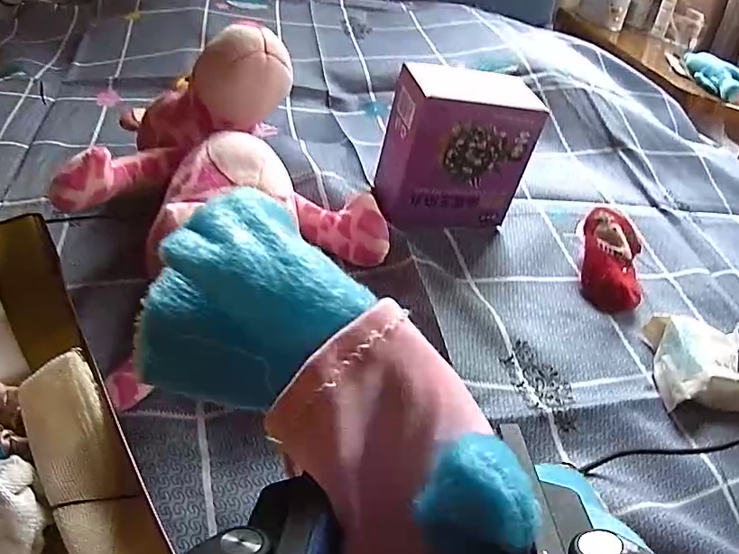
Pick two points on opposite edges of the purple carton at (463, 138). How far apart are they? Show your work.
Physical span ≈ 12.7 cm
Endpoints: (443, 225), (479, 71)
Apparent span = √((479 − 443)² + (225 − 71)²) = 158 px
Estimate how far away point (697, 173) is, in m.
0.654
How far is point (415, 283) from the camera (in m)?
0.375
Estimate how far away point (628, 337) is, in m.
0.407
